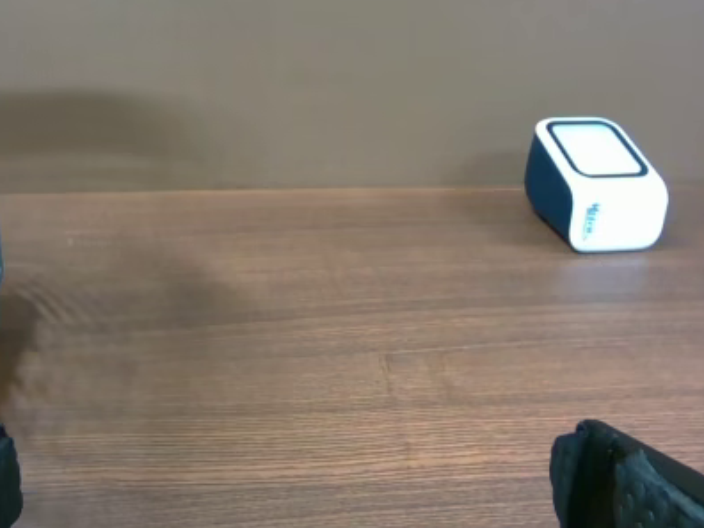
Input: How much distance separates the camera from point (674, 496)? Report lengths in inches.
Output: ~3.0 inches.
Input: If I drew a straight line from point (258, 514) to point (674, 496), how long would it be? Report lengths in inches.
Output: ~9.7 inches.
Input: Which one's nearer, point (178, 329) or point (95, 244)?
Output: Point (178, 329).
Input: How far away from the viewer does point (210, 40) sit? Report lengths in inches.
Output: ~21.2 inches.
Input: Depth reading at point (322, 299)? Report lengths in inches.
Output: ~17.7 inches.
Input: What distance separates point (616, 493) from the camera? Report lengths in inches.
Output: ~3.5 inches.
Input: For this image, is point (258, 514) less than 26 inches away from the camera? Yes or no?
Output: Yes.
